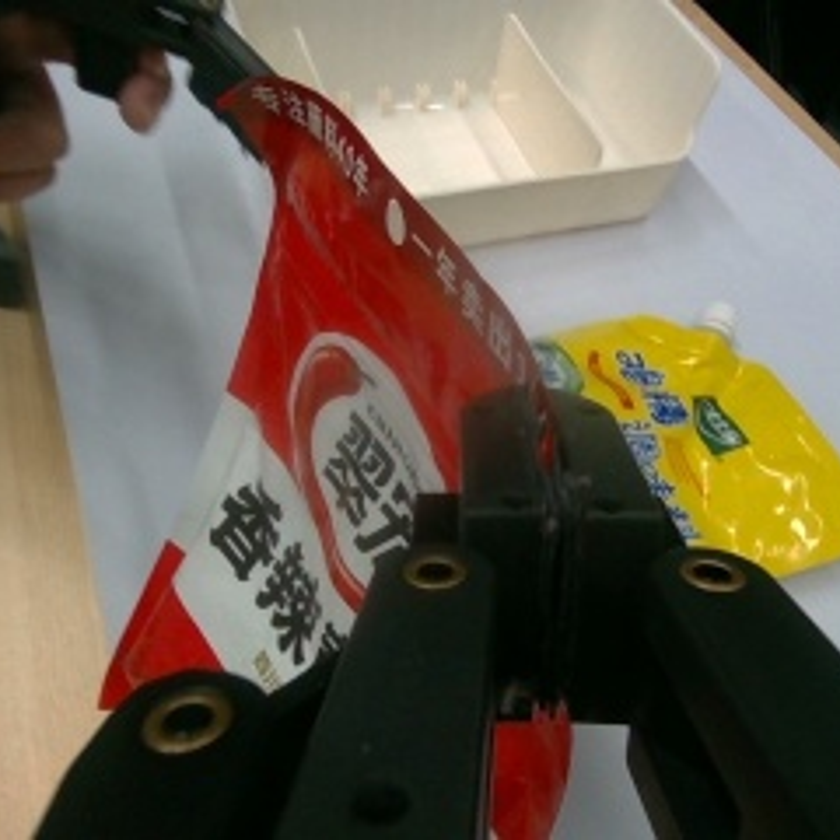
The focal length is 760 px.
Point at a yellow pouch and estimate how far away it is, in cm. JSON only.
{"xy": [750, 481], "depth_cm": 33.8}
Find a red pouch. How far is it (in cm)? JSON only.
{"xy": [386, 341], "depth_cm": 15.6}
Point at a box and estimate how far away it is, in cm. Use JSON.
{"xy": [523, 103], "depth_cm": 45.3}
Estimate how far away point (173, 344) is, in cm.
35.3
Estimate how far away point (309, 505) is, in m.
0.18
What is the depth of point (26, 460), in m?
0.33
